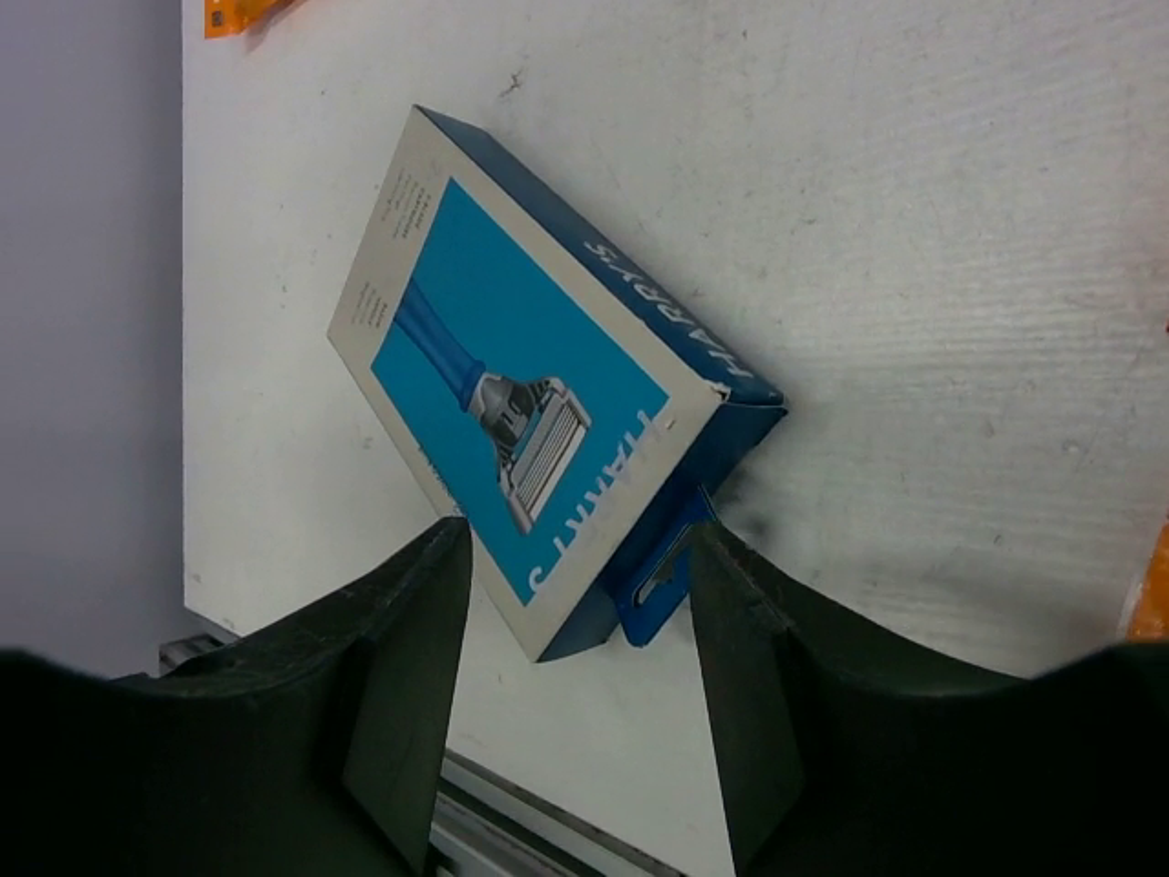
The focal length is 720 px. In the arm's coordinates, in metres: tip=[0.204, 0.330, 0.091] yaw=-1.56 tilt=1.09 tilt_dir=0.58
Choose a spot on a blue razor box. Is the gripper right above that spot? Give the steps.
Blue razor box: pixel (561, 406)
Going straight down, the gripper lands at: (785, 496)
Gap right in the picture: about -0.061 m
Gap up in the picture: about 0.026 m
Picture right, in the arm's axes = (cos(yaw), sin(yaw)) = (cos(-1.56), sin(-1.56)) = (0.011, -1.000)
Picture up, in the arm's axes = (-sin(yaw), cos(yaw)) = (1.000, 0.011)
Move = gap right * picture right + gap up * picture up = -0.061 * (0.011, -1.000) + 0.026 * (1.000, 0.011) = (0.025, 0.061) m
New position = tip + move = (0.204, 0.330) + (0.025, 0.061) = (0.229, 0.391) m
Distance to move = sqrt(0.025^2 + 0.061^2) = 0.066 m
Lined up (within 0.02 m)? 0.066 >= 0.02, so no
